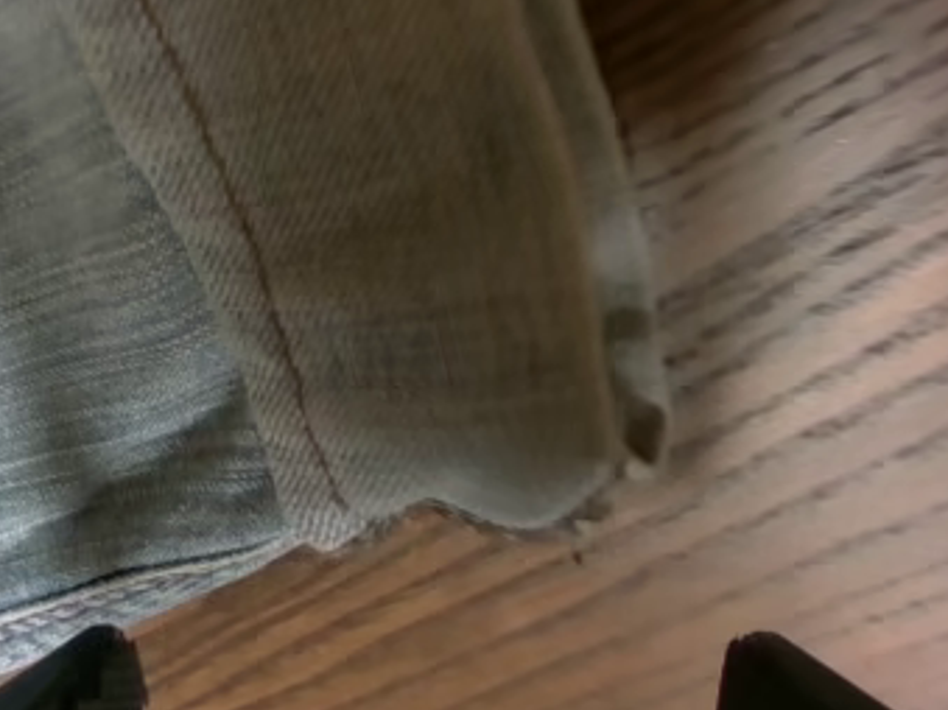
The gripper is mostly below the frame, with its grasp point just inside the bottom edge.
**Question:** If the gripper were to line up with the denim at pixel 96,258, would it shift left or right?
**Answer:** left

